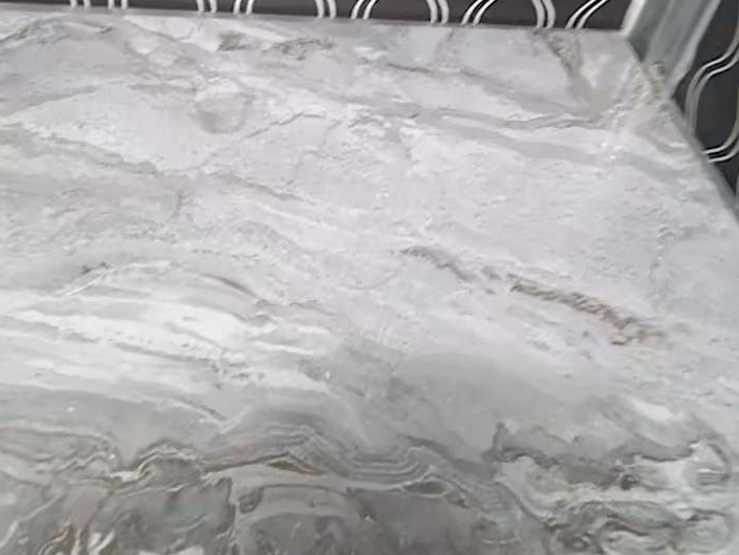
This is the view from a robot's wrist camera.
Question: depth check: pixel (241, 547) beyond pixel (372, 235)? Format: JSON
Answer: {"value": false}

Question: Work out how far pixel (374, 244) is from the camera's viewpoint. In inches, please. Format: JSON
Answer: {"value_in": 13.3}

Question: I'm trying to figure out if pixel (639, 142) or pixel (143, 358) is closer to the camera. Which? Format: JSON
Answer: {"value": "pixel (143, 358)"}

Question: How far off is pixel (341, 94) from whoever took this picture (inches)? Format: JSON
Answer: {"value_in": 15.8}

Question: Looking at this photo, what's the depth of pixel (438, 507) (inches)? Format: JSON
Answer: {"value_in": 10.6}

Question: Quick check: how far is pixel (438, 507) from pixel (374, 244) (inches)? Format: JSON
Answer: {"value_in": 4.7}

